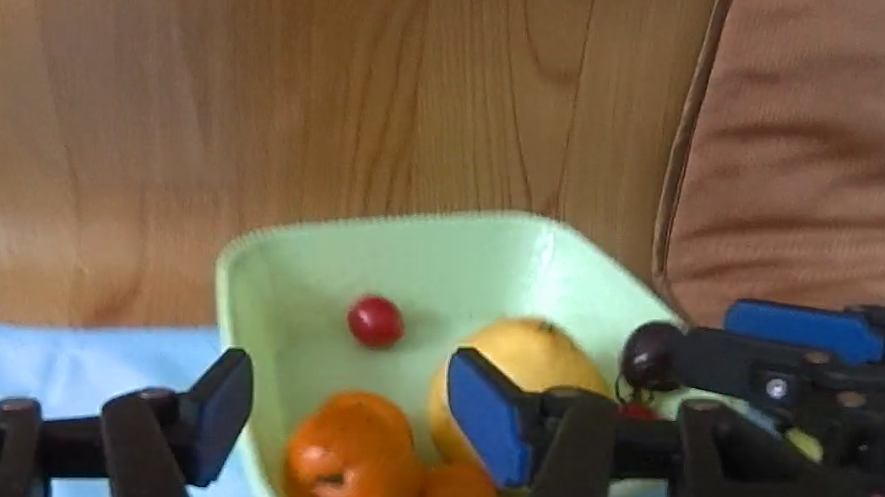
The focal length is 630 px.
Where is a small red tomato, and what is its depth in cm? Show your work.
Position in the image: (376, 321)
Edge pixels: (359, 299), (392, 346)
Apparent size = √((392 − 359)² + (346 − 299)²) = 57 px
True size ≈ 2.7 cm
Distance = focal length × true size ÷ apparent size = 630 × 2.7 ÷ 57 = 29.8 cm
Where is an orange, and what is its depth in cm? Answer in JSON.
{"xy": [353, 460], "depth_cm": 16.8}
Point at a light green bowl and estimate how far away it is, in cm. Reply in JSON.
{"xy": [277, 278], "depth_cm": 28.4}
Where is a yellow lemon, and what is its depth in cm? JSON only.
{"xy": [530, 354], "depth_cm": 19.8}
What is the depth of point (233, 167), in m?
0.315
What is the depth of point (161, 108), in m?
0.292
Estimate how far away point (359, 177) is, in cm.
32.9
